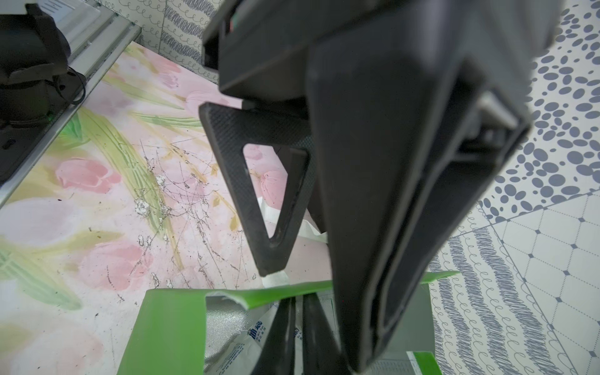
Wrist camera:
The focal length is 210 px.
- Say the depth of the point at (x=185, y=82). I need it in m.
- Approximately 0.488 metres
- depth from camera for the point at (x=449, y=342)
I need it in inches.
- Approximately 18.0 inches
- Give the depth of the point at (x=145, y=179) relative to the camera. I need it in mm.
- Approximately 342 millimetres
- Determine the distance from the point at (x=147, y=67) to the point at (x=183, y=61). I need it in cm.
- Approximately 12.5 centimetres
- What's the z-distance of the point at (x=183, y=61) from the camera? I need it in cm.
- Approximately 54.8 centimetres
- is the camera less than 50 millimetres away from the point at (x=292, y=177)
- No
